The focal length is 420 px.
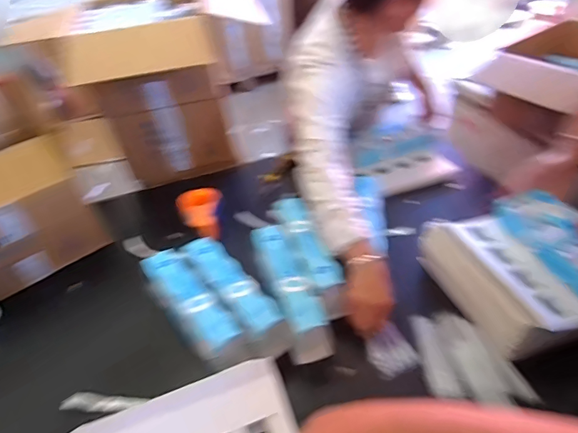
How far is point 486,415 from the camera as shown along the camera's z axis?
0.255 m

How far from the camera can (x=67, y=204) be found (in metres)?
0.943

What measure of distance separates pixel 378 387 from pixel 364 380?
2.5 centimetres

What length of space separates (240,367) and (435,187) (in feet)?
2.348

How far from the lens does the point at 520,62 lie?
116.8cm

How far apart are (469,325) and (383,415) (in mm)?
534

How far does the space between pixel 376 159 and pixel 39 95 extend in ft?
2.821

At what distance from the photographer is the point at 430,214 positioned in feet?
3.434

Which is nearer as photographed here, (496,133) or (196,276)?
(196,276)

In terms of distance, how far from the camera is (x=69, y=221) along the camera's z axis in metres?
0.961

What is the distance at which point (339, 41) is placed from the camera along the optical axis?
88.2 cm

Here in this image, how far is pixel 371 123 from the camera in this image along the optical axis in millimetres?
1126

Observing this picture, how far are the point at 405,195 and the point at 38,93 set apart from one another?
0.950 metres

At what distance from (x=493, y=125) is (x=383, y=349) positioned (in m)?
1.037

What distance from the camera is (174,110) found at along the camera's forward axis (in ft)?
3.570

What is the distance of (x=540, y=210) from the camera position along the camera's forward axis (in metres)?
0.793

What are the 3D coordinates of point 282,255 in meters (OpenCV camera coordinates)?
(-0.012, 0.074, 0.809)

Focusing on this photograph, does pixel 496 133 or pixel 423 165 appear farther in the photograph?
pixel 496 133

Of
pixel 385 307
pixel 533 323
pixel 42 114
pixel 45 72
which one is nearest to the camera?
pixel 533 323

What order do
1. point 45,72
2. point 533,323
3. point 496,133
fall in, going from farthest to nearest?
point 496,133
point 45,72
point 533,323

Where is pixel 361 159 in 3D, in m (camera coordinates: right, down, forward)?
(0.199, -0.155, 1.140)

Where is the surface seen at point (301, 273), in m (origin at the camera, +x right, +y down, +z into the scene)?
(0.024, 0.105, 0.773)
